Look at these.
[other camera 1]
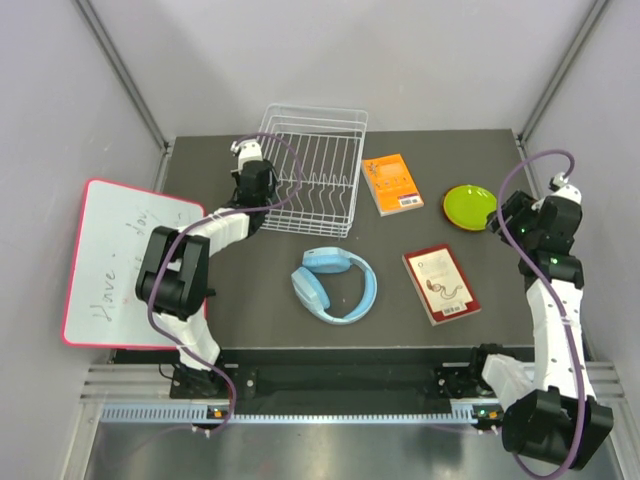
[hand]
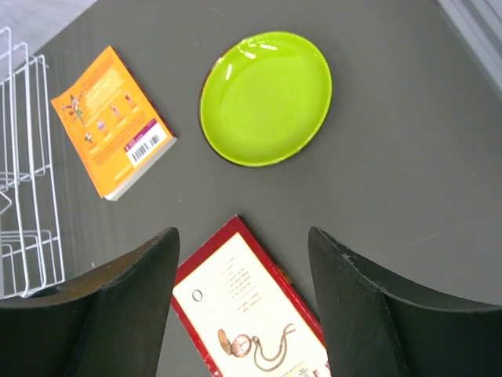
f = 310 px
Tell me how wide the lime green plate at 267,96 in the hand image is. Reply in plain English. 15.3 cm
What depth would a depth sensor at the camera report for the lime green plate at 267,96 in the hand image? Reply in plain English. Maybe 34.7 cm.
